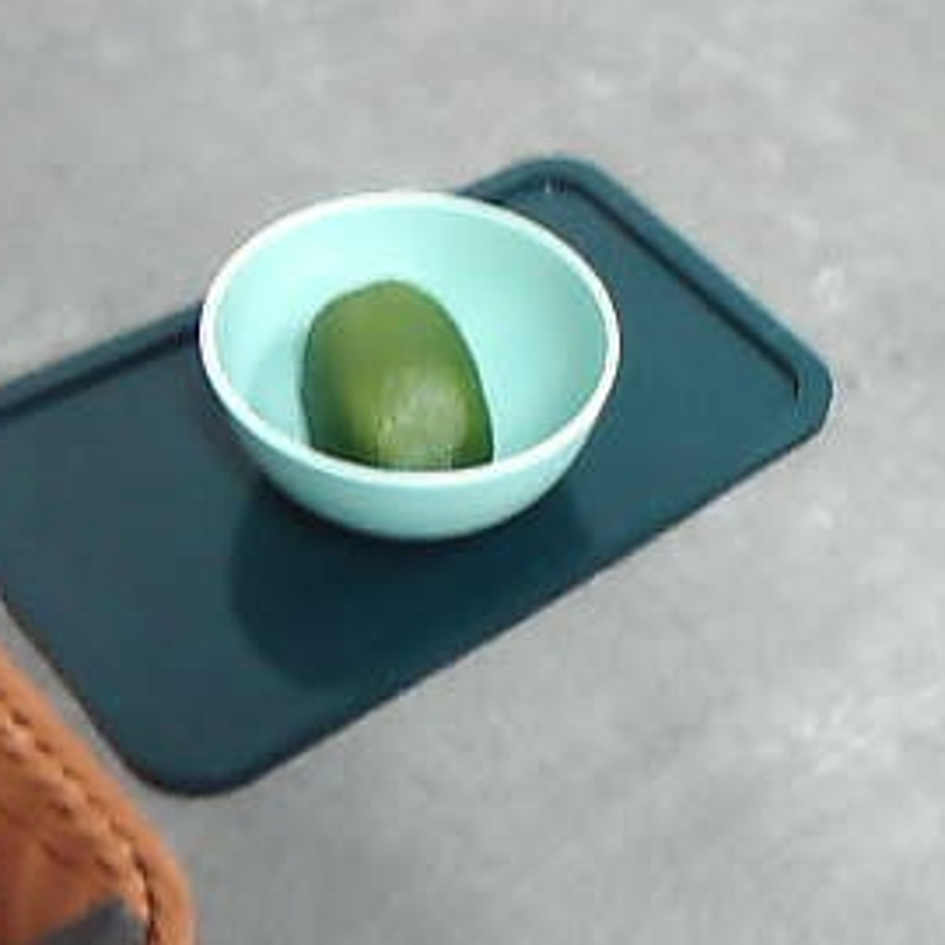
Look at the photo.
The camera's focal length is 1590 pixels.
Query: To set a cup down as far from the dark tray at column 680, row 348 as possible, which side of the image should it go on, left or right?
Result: Left.
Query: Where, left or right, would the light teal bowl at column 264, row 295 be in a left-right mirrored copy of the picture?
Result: Right.
